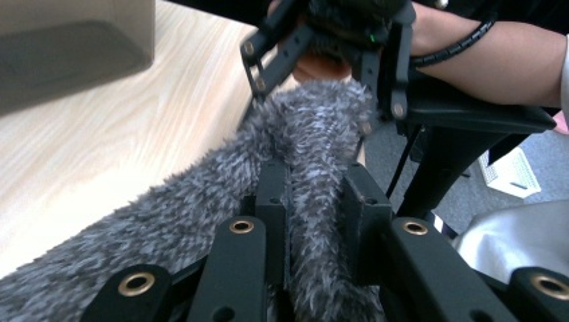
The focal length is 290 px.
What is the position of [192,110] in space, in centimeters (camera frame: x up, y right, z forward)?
(5.4, -9.8, 30.9)

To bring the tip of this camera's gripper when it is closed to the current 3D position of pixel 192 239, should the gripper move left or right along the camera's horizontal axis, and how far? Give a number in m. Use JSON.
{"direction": "left", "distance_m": 0.039}

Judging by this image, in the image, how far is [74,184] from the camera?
0.749 ft

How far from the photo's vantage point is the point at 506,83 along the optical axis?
319 mm

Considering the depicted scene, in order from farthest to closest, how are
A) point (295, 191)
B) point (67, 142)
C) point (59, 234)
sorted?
1. point (67, 142)
2. point (59, 234)
3. point (295, 191)

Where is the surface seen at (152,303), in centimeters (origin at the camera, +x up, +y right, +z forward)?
(-2.6, -2.4, 5.3)

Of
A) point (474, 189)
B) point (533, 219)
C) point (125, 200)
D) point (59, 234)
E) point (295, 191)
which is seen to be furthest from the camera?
point (474, 189)

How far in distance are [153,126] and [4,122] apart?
11.8 cm

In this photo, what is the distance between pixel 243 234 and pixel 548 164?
2102 millimetres

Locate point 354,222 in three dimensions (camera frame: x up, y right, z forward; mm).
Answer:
(-17, 20, 81)

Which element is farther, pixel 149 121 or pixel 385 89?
pixel 149 121

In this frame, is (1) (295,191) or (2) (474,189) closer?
(1) (295,191)

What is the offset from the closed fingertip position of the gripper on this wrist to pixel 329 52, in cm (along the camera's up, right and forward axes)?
(8.0, 2.0, 8.1)

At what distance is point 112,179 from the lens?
0.238m

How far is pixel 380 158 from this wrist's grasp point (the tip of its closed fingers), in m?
1.274

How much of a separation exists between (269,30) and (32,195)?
211 millimetres

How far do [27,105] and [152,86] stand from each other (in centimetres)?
10.9

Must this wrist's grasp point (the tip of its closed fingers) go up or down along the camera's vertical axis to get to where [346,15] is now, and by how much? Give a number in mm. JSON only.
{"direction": "up", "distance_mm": 91}

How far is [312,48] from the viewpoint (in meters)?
0.180

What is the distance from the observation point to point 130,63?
31.1 centimetres

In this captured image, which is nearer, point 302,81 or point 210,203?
point 210,203

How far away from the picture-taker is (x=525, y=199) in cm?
134.9

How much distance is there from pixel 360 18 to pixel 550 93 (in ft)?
0.970

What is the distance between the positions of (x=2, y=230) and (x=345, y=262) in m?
0.238

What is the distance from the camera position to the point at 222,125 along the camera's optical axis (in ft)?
1.001

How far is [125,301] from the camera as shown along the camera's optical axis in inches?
2.10

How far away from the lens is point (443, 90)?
34.6 centimetres
